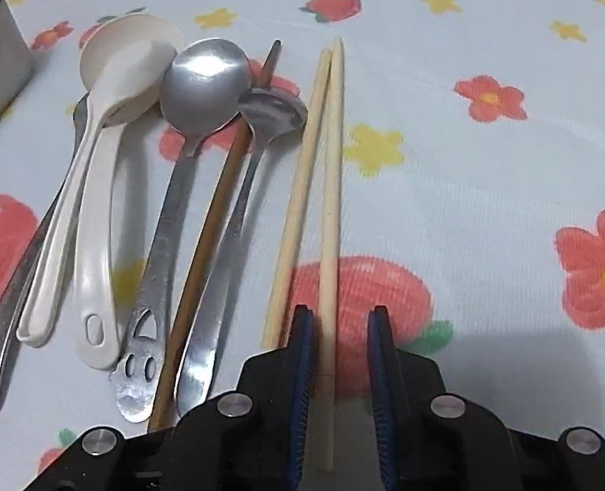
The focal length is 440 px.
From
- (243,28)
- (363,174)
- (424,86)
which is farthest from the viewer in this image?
(243,28)

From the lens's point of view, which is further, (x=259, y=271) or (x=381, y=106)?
(x=381, y=106)

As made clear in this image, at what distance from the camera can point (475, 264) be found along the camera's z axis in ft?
0.457

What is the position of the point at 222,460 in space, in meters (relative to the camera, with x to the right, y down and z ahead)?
(-0.014, 0.037, 0.068)

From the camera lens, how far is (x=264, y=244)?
0.150m

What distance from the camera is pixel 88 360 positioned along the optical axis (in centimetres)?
13.1

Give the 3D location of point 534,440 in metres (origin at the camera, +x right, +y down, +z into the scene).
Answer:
(0.044, 0.040, 0.072)

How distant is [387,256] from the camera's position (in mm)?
144

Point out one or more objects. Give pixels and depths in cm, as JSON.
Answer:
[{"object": "smaller steel spoon", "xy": [265, 131], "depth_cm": 17.1}, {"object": "brown chopstick", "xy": [221, 202], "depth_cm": 15.8}, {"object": "strawberry-print tablecloth", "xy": [486, 175], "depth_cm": 15.8}]

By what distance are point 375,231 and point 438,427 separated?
3.32 inches

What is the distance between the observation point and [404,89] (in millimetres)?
186

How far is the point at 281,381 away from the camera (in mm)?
91

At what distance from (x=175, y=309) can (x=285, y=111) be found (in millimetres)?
90

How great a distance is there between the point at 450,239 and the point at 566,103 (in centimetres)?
10.4

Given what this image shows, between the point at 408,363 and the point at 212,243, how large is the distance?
8.2 cm

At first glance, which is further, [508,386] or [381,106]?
[381,106]

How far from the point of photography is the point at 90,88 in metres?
0.183

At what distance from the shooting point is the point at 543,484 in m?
0.062
